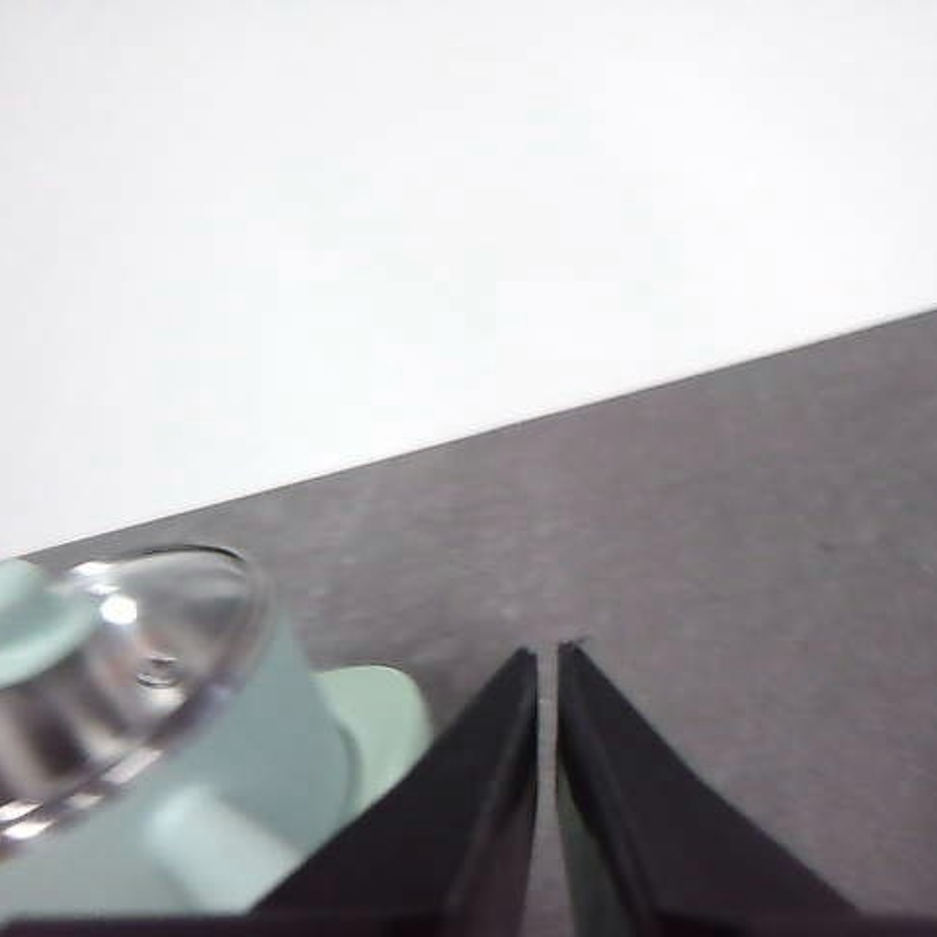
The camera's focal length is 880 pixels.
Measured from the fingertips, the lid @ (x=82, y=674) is 24.2 cm away.
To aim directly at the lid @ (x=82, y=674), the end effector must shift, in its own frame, down.
